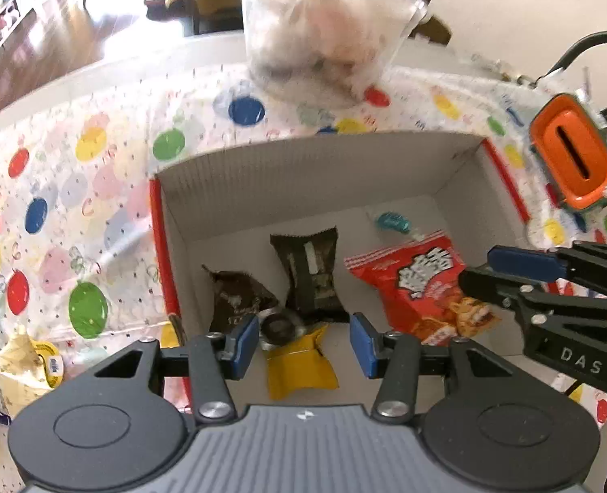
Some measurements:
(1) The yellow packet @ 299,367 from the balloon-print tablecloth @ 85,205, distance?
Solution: 265 millimeters
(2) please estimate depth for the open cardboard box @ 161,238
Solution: 154 millimeters
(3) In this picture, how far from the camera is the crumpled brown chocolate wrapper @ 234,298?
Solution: 216 millimeters
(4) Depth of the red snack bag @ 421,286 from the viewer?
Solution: 208 millimeters
